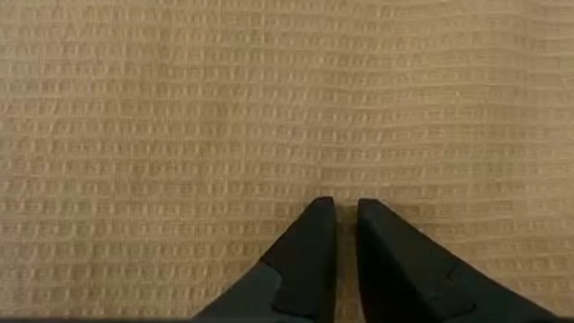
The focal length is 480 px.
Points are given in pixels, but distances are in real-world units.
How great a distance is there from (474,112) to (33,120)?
106mm

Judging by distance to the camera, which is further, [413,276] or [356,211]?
[356,211]

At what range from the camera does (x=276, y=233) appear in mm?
112

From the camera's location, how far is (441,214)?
0.376 feet

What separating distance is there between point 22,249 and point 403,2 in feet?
0.357

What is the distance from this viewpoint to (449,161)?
11.6 cm

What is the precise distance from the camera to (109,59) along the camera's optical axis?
0.377 ft

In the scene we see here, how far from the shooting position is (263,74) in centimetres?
11.7

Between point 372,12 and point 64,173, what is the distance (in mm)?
84

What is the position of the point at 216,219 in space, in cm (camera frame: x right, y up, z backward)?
(-1.6, -1.3, -11.2)

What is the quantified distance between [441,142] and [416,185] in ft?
0.041

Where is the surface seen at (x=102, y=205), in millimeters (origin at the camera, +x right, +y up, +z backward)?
(-42, -10, -112)

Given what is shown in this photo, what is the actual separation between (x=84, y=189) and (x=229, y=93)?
0.040m

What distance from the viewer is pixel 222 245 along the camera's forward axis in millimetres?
111

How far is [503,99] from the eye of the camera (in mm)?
119

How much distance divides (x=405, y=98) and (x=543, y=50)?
40 millimetres

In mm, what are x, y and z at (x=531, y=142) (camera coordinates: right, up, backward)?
(62, 5, -119)

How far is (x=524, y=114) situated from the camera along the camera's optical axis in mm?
119

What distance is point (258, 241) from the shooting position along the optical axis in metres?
0.112

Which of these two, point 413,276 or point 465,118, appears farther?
point 465,118
